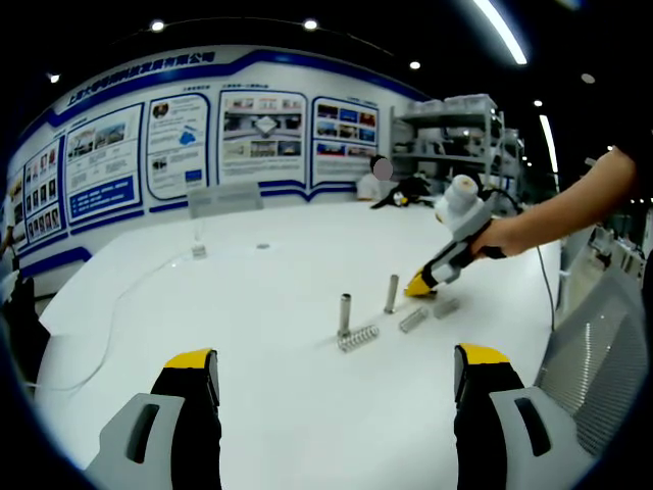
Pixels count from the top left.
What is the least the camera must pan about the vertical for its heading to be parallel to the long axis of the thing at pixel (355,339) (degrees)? 61 degrees
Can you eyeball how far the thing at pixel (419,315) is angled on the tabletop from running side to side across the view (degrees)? 35 degrees
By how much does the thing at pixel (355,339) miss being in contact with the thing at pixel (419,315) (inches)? 1.2 inches
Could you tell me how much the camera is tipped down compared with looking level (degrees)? 20 degrees
